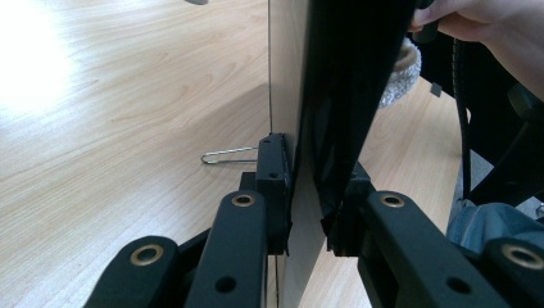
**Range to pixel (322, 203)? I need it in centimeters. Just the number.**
7.5

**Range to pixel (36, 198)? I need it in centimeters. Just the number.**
21.6

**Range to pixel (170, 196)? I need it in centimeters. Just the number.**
25.1

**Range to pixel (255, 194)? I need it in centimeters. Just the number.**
7.9

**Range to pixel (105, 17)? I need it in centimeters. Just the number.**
37.3

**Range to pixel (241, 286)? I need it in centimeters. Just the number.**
4.9

